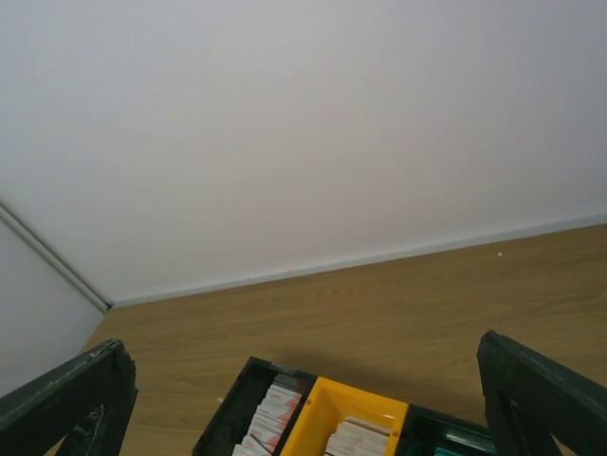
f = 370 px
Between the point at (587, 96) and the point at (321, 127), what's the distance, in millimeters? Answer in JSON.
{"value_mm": 364}
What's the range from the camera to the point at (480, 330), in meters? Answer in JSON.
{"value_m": 0.518}
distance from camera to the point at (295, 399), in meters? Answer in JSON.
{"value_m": 0.527}
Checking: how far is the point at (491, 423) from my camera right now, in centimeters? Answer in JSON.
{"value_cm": 9.0}
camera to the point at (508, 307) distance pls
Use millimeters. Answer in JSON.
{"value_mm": 527}
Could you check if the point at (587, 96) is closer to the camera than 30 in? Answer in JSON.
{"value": true}
